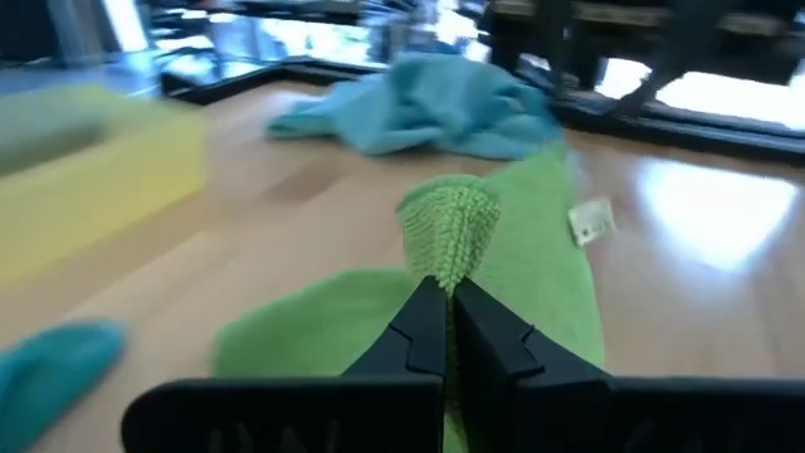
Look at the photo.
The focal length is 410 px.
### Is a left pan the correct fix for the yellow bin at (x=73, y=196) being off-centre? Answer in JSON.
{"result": "yes"}

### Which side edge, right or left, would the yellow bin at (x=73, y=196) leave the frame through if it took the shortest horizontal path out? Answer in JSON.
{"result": "left"}

